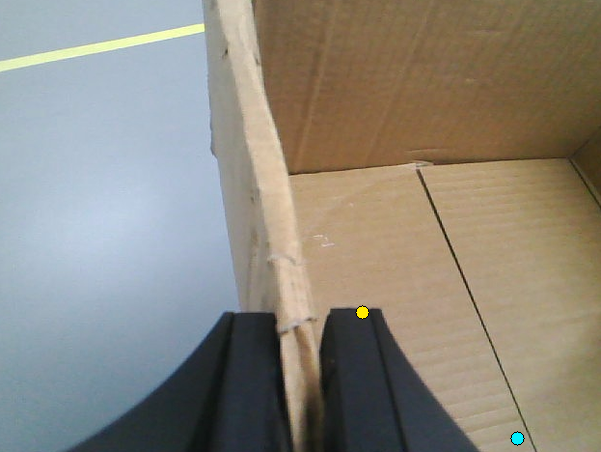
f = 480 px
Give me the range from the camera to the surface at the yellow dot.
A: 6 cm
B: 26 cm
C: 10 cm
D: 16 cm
C
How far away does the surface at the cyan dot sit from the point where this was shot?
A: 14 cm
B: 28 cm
B
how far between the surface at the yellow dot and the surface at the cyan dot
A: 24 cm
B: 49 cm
A
